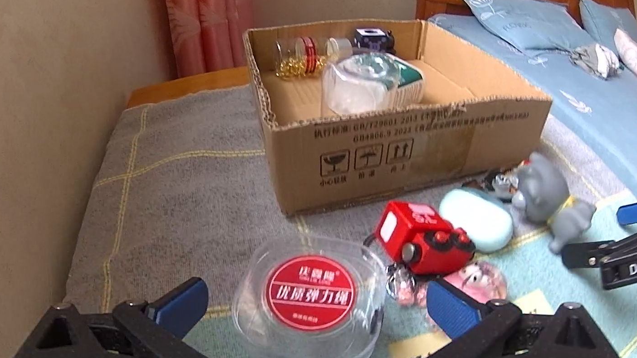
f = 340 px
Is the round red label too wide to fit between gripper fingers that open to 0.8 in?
Yes.
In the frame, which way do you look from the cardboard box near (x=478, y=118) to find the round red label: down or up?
Down.
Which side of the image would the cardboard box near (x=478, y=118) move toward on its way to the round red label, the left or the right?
Left.
